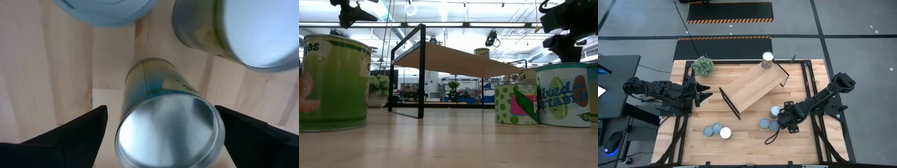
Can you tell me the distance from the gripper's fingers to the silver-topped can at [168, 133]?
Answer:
1.8cm
